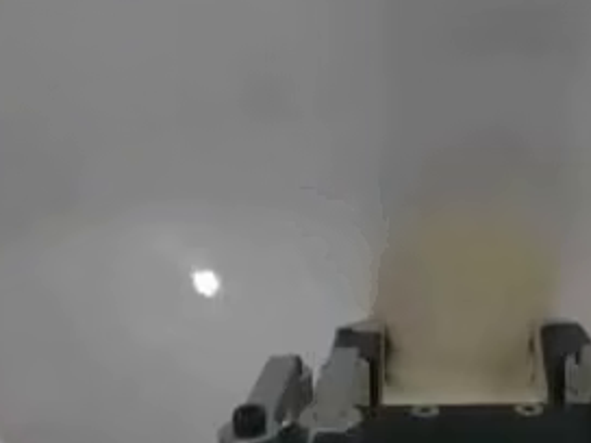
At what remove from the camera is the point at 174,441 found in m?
0.24

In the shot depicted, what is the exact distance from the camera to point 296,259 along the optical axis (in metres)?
0.23

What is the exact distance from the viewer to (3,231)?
0.23 m

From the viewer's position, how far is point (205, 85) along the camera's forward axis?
22.3 centimetres

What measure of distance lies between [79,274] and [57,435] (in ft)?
0.16

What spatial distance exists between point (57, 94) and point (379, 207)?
3.99 inches

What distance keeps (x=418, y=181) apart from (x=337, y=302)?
47 mm

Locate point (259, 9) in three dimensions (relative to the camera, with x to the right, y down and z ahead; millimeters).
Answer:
(-10, -64, 218)

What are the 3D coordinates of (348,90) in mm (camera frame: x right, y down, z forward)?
(17, -41, 223)

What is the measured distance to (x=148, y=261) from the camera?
233mm

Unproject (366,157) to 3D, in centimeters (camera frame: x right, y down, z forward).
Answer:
(2.3, -2.0, 22.7)

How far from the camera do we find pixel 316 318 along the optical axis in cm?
23.7

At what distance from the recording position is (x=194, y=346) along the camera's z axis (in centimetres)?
23.8

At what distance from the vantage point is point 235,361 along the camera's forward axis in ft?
0.79

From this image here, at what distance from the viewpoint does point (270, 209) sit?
0.23 meters

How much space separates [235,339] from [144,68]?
0.09 metres

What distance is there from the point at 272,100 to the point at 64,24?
0.06 meters

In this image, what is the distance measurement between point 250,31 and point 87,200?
0.07 metres
